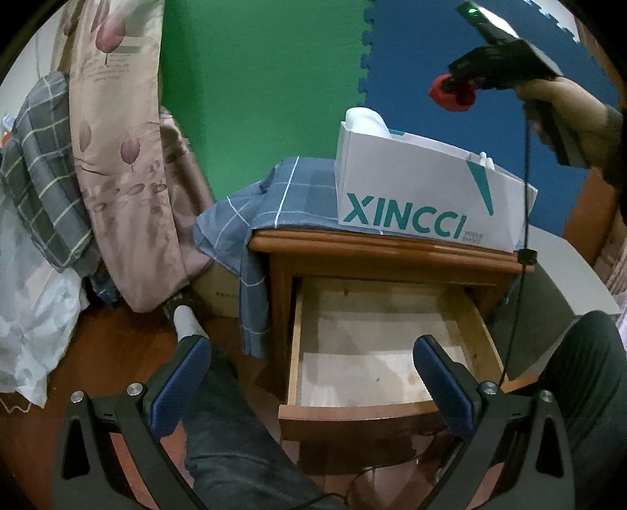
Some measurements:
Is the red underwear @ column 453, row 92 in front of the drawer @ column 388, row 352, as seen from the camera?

yes

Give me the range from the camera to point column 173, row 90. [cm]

The camera sees point column 173, row 90 at a depth of 50.6 cm.

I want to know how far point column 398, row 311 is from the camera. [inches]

Point column 398, row 311 sits 18.7 in from the camera.

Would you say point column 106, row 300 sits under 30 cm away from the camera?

no

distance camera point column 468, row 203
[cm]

Looking through the camera, point column 468, row 203 is about 24.6 cm away.

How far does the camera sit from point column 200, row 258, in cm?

In camera coordinates, point column 200, row 258 has a depth of 59.8 cm.

